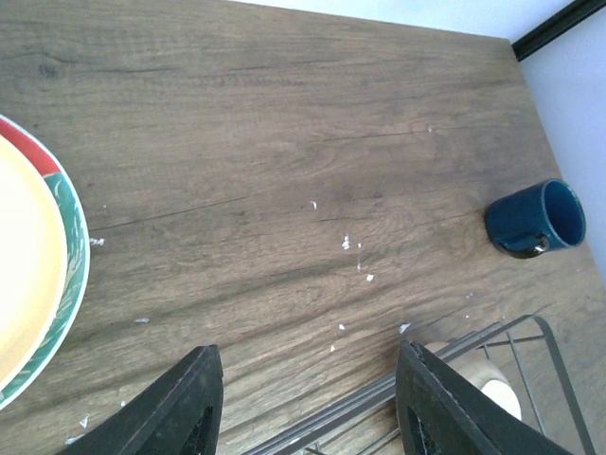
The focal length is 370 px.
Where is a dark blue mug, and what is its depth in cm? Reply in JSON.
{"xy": [537, 220], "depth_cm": 44.3}
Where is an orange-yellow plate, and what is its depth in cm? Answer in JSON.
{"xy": [32, 234], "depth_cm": 23.7}
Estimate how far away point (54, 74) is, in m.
0.297
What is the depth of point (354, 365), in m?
0.363
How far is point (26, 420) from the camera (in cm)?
23.8
